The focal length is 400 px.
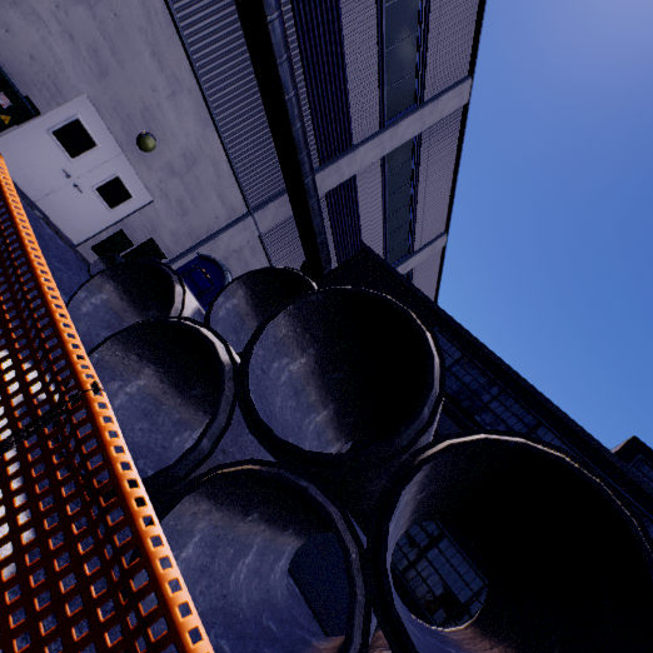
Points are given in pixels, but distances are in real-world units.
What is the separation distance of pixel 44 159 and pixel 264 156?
595cm

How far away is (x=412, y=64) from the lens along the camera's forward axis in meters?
14.2

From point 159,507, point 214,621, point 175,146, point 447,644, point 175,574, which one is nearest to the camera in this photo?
point 175,574

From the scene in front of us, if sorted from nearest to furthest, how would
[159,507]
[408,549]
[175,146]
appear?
[159,507] < [408,549] < [175,146]

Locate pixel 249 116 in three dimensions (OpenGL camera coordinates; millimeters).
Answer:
(-2220, 5931, -11677)

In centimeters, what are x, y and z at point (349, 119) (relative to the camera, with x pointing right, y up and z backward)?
(74, 690, -1389)

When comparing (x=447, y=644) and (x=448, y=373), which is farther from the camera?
(x=448, y=373)

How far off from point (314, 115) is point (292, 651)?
44.3 ft

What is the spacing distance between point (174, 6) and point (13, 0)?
3.05 m

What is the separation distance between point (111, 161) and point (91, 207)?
1.33 meters

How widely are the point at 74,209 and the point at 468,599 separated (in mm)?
13415

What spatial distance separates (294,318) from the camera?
4.53 m

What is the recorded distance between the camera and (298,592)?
8851mm

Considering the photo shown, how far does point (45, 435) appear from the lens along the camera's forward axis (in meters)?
2.00

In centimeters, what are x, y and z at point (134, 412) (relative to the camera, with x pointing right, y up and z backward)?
(-260, -116, -524)

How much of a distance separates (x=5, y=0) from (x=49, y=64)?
1070 millimetres

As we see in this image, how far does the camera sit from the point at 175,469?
3.54 metres

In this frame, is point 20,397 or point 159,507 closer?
point 159,507

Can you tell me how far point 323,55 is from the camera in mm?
11894

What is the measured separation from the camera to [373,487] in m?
4.02

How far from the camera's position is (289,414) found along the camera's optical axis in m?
5.52

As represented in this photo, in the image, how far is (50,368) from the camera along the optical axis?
2.19 meters

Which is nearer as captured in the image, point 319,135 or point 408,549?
point 408,549
